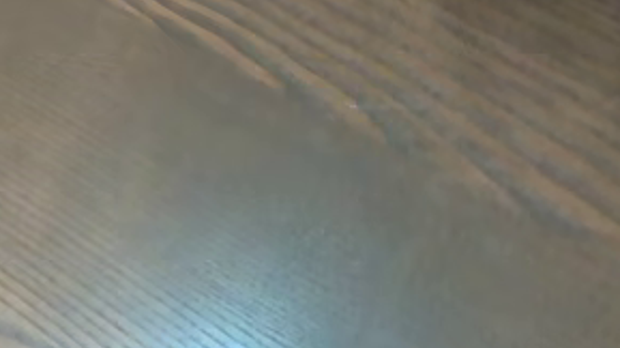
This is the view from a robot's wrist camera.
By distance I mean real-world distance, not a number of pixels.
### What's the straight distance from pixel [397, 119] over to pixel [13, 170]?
8.4in.

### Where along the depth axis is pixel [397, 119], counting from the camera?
14.0in.

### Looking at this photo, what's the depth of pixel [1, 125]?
15.1in.

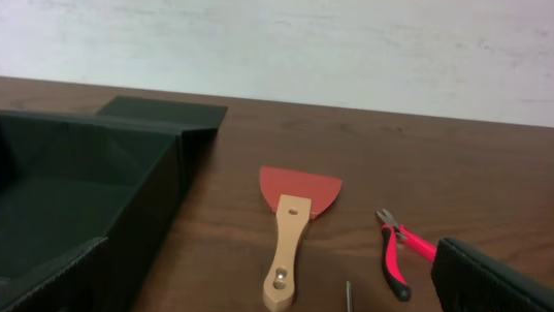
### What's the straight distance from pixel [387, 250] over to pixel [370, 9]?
14.9in.

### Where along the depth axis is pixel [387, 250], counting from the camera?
12.7in.

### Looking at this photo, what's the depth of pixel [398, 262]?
12.6in.

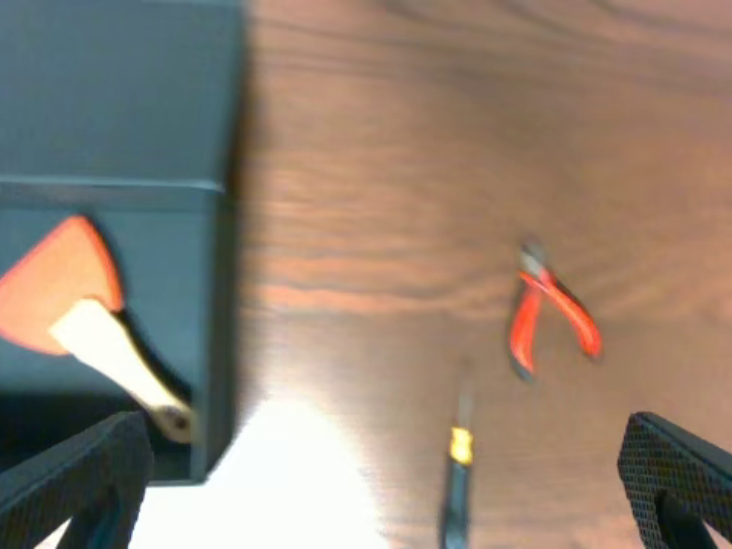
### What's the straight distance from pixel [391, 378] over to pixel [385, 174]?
6.3in.

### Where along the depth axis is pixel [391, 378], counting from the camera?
15.2in.

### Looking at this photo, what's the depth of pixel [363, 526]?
15.0in.

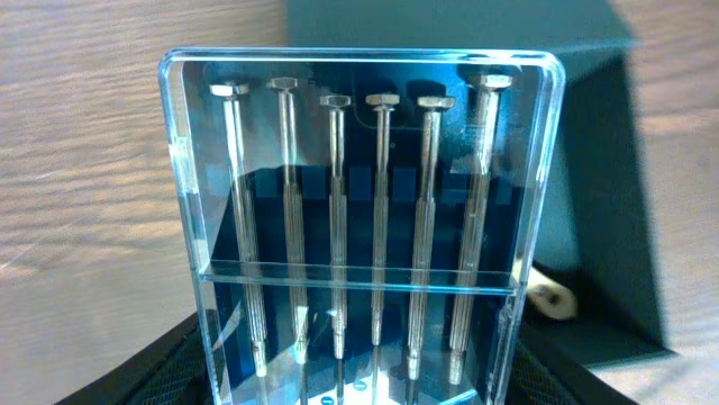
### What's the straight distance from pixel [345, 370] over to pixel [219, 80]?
2.5in.

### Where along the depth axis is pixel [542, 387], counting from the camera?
2.7in.

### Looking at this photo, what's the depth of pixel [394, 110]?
2.5in.

